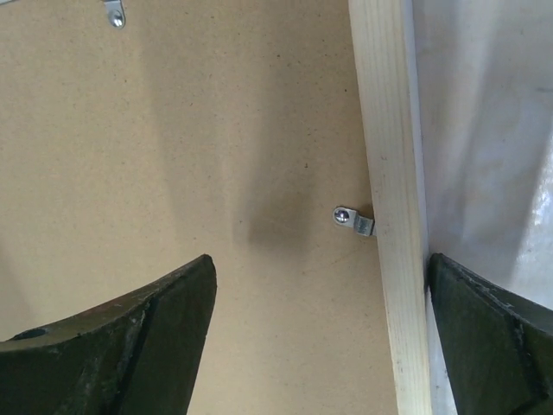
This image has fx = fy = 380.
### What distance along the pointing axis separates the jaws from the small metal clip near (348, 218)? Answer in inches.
0.6 inches

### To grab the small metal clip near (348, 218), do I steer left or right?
Right

